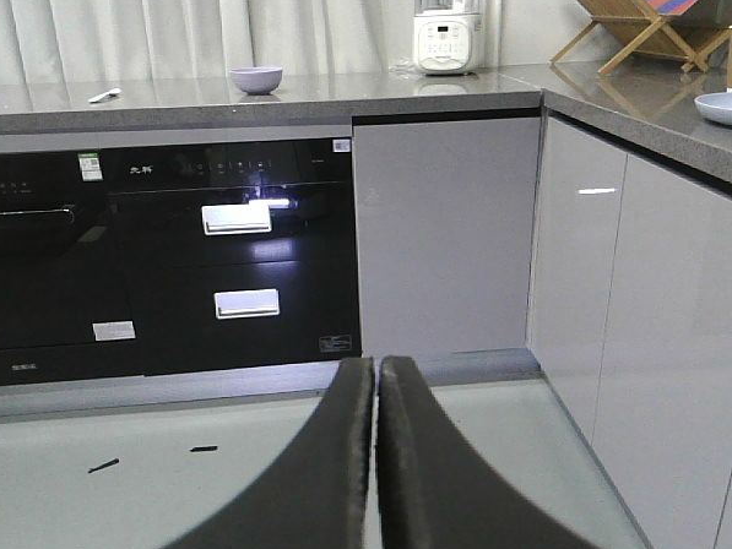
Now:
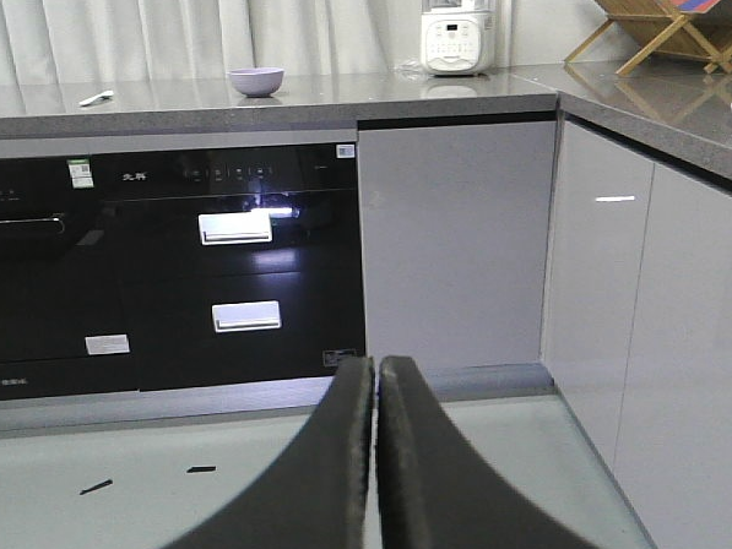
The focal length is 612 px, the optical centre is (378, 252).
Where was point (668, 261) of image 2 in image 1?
[640, 245]
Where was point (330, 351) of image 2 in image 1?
[326, 337]
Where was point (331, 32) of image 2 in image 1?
[327, 33]
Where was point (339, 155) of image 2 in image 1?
[335, 149]
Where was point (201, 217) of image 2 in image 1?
[204, 208]
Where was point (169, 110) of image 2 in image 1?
[174, 106]
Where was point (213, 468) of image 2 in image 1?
[215, 448]
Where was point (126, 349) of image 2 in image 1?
[132, 335]
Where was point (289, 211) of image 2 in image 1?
[287, 202]
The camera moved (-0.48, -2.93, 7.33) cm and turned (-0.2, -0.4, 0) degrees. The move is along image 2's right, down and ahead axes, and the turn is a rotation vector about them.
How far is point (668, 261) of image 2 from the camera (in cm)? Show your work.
In image 1: (640, 245)
Lens distortion: small
Without the rotation = (640, 245) rotated by (0.2, 0.4, 0) degrees = (645, 243)
Shift in x = 645 - 668 = -23 px
Pixels from centre = 645 - 378 = 267 px
Depth = (focal length * move right - pixels from centre * move ahead) / shift = (612 * (-0.48) - 267 * 7.33) / (-23) = (-293.76 - 1957.11) / (-23) = -2250.87 / (-23) = 97.9 cm
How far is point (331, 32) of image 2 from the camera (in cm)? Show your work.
In image 1: (327, 33)
Lens distortion: small
Without the rotation = (327, 33) rotated by (0.2, 0.4, 0) degrees = (331, 31)
Shift in y = 31 - 32 = -1 px, too small to triangulate
Depth ≈ 190.0 cm
